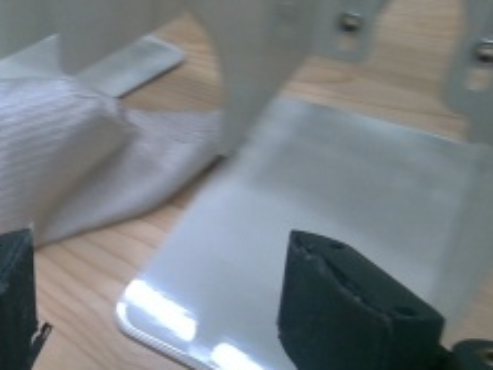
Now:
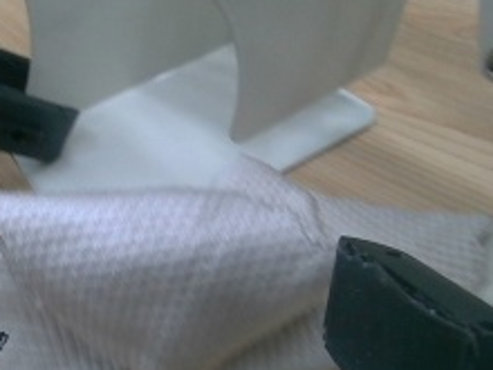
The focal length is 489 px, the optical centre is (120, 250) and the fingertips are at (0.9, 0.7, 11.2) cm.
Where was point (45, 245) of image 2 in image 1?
out of view
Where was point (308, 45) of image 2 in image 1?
out of view
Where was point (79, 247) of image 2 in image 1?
out of view
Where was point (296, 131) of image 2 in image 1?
[125, 71]
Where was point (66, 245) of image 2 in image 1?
out of view
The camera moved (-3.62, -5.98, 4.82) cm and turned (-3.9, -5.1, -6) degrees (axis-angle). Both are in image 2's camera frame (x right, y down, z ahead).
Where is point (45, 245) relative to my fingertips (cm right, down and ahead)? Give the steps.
Match in image 1: out of view, so can't triangulate
Depth by eye ≈ 11.4 cm
Right of the camera = (x − centre x) × depth / focal length = (45 − 120) × 11.4 / 489 = -1.7 cm
Down from the camera = (y − centre y) × depth / focal length = (245 − 250) × 11.4 / 489 = -0.1 cm
From the fingertips = (right, down, depth) − fingertips = (-1.7, -0.1, 11.4) − (0.9, 0.7, 11.2) = (-2.6, -0.8, 0.2) cm
Would closing now pinch that exact spot? maybe
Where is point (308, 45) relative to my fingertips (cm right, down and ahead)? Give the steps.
Match in image 1: out of view, so can't triangulate
Depth by eye ≈ 17.3 cm
Right of the camera = (x − centre x) × depth / focal length = (308 − 120) × 17.3 / 489 = 6.7 cm
Down from the camera = (y − centre y) × depth / focal length = (45 − 250) × 17.3 / 489 = -7.3 cm
From the fingertips = (right, down, depth) − fingertips = (6.7, -7.3, 17.3) − (0.9, 0.7, 11.2) = (5.8, -8.0, 6.1) cm
Would closing now pinch that exact spot? no
